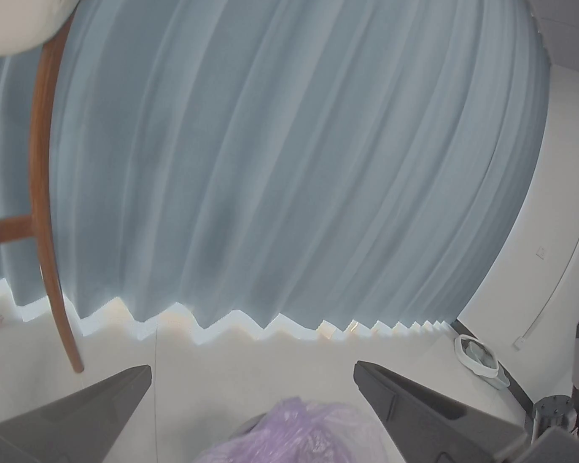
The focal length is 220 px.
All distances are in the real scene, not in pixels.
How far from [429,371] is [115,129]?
60.73 inches

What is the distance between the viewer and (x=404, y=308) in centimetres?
106.0

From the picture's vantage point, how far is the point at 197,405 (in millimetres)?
397

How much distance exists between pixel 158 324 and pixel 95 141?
0.54 metres

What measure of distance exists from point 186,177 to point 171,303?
1.292 feet

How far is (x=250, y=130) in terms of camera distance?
17.39 inches

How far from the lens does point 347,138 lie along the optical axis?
544 mm

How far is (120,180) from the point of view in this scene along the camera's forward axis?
0.38 m

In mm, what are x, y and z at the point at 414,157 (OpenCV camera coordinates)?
(386, -228, 631)

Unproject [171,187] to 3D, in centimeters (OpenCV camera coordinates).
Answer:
(-24.4, -9.8, 41.4)

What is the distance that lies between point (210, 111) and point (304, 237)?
389mm

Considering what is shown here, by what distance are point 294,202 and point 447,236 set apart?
2.592ft

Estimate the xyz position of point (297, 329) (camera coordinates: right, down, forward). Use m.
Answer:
(0.041, 0.394, 0.832)

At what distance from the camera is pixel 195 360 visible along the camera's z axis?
51.4 centimetres

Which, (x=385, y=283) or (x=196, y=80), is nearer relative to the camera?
(x=196, y=80)

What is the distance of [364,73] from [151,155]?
1.783 feet

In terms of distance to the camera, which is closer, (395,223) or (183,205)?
(183,205)

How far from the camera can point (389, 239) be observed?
765mm

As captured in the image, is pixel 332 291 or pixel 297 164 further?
pixel 332 291

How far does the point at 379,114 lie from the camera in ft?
1.94

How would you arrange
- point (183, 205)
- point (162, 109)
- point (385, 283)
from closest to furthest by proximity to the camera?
point (162, 109) < point (183, 205) < point (385, 283)

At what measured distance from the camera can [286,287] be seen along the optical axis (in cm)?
68.1

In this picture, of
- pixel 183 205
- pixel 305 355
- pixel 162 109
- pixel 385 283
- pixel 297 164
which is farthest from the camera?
pixel 385 283
